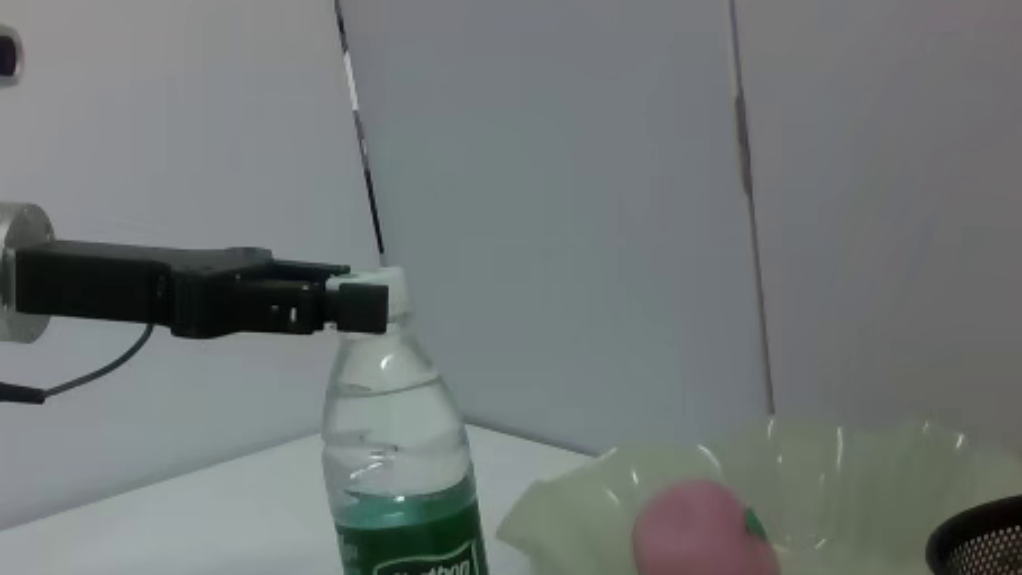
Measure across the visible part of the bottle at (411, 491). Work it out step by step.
Physical size ≈ 5.7 cm
Opposite edges: (331, 505), (473, 481)
Apparent size = √((473 − 331)² + (505 − 481)²) = 144 px
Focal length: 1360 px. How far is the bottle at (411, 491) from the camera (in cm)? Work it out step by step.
Distance from the camera = focal length × physical size ÷ apparent size = 1360 × 5.7 ÷ 144 = 53.8 cm
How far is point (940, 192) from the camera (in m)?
0.574
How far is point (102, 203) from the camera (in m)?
0.916
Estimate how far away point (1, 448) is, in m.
0.918
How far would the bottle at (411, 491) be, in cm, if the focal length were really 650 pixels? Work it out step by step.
Distance from the camera = focal length × physical size ÷ apparent size = 650 × 5.7 ÷ 144 = 25.7 cm
